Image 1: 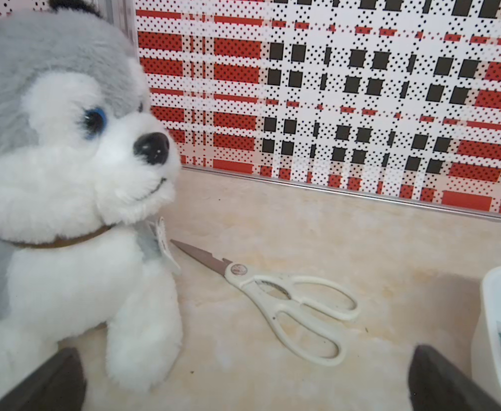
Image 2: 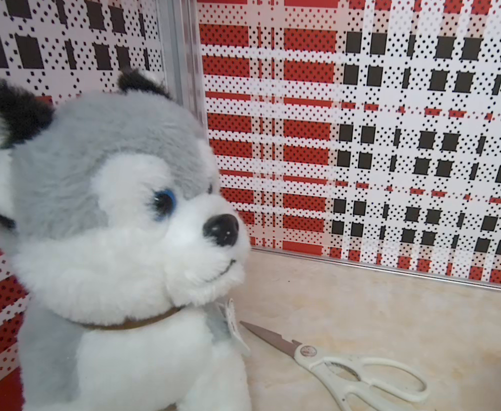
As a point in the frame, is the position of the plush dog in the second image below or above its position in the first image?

below

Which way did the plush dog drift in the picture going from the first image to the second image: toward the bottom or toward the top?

toward the bottom

